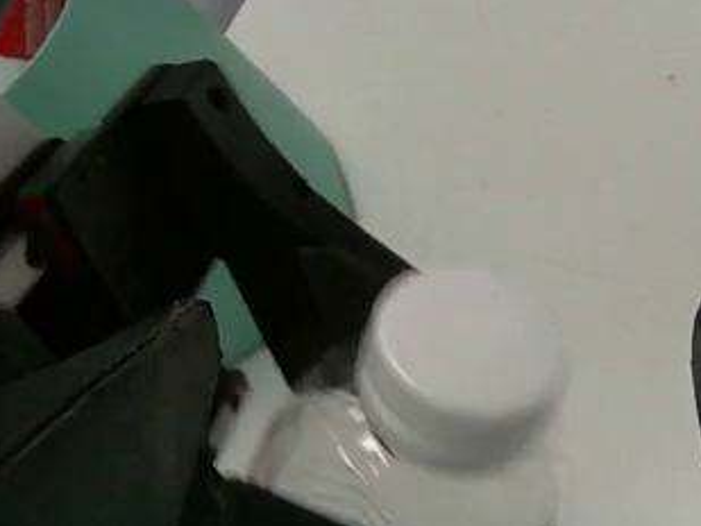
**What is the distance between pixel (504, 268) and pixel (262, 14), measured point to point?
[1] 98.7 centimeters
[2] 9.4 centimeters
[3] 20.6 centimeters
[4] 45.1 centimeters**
[4]

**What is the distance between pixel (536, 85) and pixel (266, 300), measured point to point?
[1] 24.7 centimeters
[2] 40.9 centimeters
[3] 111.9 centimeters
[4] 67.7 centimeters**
[2]

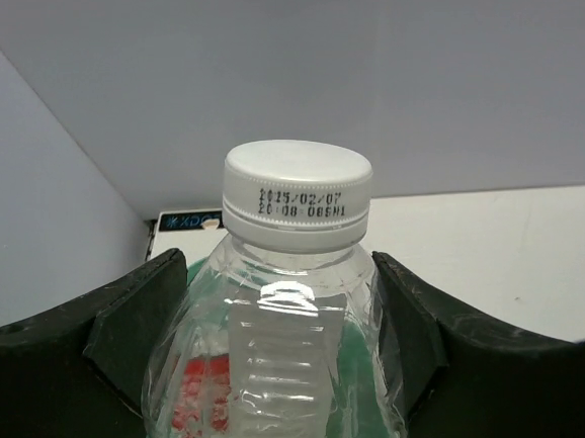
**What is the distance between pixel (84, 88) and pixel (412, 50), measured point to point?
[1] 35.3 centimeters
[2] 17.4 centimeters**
[1]

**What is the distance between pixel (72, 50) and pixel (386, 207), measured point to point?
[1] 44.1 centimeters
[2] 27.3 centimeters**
[1]

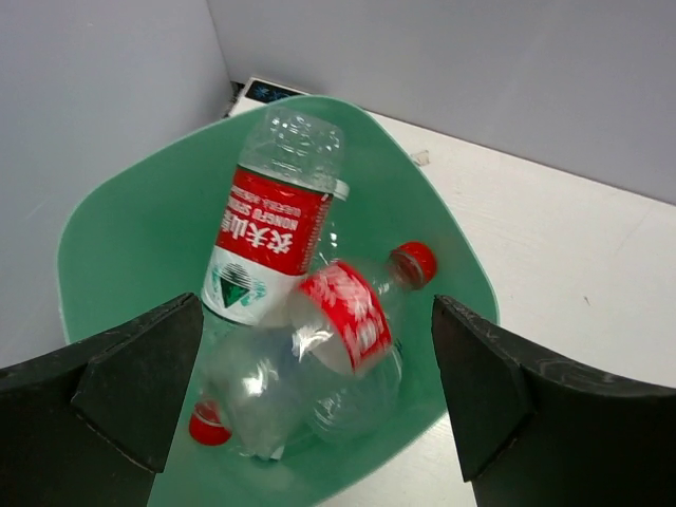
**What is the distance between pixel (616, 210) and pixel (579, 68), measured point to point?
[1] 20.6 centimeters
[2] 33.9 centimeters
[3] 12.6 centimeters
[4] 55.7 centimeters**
[1]

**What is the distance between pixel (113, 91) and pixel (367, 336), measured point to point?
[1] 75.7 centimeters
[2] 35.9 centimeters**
[2]

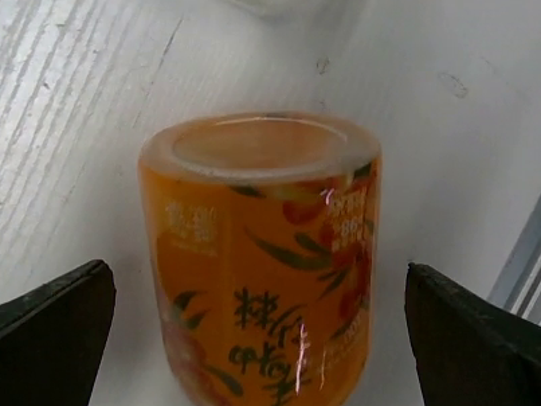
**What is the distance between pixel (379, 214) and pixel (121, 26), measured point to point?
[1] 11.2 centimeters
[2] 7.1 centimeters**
[1]

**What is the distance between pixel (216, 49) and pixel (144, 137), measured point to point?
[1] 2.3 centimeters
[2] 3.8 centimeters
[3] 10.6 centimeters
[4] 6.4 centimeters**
[2]

